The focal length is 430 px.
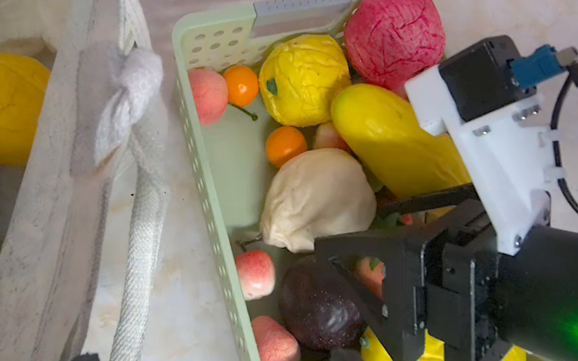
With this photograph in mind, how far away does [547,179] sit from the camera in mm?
232

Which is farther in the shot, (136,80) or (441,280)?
(441,280)

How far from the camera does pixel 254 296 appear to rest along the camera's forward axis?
0.32 meters

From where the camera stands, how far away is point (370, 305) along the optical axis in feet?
0.85

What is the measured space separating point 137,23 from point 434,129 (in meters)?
0.16

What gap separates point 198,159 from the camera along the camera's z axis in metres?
0.27

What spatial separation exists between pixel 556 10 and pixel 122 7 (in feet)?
1.84

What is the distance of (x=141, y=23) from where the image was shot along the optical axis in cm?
14.2

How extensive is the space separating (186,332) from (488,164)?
224mm

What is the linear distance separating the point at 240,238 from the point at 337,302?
0.09m

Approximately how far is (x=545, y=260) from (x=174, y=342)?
0.758 feet

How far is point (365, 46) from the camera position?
0.33 metres

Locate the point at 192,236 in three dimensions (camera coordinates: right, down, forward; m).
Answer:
(-0.077, 0.040, 0.330)

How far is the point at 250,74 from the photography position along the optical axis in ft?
1.13

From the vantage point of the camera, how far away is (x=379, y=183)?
1.128 ft

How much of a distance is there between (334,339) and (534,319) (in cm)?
11.8

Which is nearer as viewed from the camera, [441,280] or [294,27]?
[441,280]

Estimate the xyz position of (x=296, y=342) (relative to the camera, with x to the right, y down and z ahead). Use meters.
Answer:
(0.002, 0.102, 0.306)

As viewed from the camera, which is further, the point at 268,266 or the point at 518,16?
the point at 518,16

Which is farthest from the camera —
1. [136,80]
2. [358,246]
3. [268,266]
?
[268,266]

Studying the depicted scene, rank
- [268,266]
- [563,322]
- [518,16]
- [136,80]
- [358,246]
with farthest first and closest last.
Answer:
1. [518,16]
2. [268,266]
3. [358,246]
4. [563,322]
5. [136,80]

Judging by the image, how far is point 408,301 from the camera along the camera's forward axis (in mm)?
224

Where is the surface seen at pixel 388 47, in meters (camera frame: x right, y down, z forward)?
(0.068, -0.090, 0.315)
